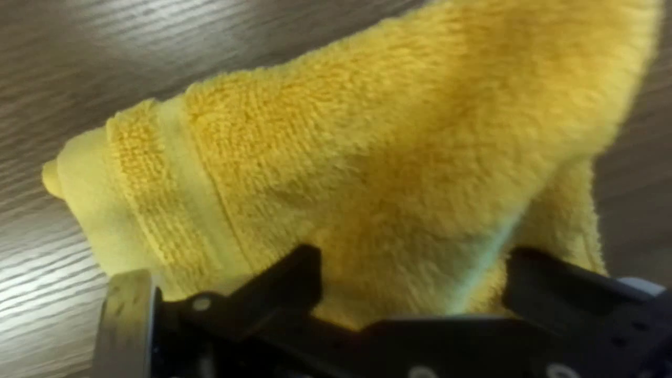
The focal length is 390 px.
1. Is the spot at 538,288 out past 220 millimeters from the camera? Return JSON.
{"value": false}
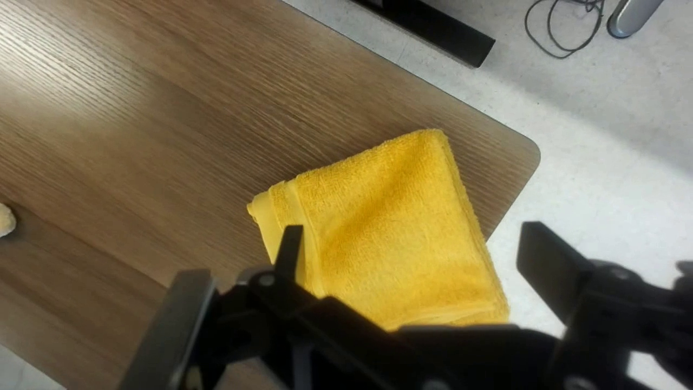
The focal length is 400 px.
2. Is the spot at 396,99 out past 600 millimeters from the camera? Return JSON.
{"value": false}
